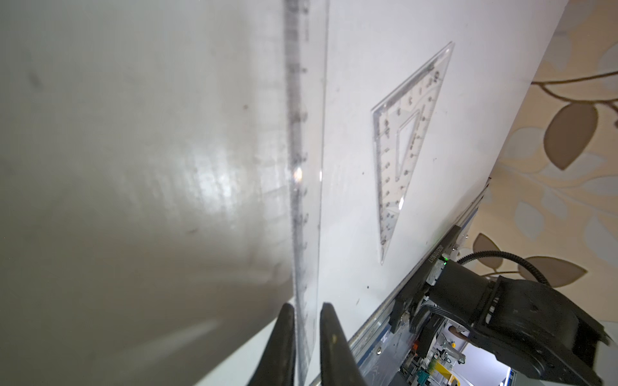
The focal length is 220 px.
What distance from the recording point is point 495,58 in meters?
0.17

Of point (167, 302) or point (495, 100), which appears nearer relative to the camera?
point (167, 302)

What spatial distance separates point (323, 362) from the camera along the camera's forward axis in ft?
0.23

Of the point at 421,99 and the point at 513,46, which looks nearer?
the point at 421,99

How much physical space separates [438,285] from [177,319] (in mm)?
317

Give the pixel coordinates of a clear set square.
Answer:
(404, 143)

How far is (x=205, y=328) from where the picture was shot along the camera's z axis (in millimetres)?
71

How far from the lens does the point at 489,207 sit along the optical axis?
0.51m

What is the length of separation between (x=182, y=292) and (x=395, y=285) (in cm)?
22.7

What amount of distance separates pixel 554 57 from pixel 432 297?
0.45 metres

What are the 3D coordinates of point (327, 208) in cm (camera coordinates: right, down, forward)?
(0.8, 0.7, 9.2)

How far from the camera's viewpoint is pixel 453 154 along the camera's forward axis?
194 mm

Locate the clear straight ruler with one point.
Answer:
(306, 167)

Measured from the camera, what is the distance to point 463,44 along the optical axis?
0.12 metres

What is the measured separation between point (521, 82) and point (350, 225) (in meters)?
0.36

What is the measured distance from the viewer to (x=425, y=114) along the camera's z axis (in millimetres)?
123

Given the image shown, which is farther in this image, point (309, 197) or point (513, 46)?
point (513, 46)

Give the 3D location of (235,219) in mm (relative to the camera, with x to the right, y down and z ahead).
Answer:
(-21, 7, 63)

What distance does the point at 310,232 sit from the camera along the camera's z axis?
0.09m
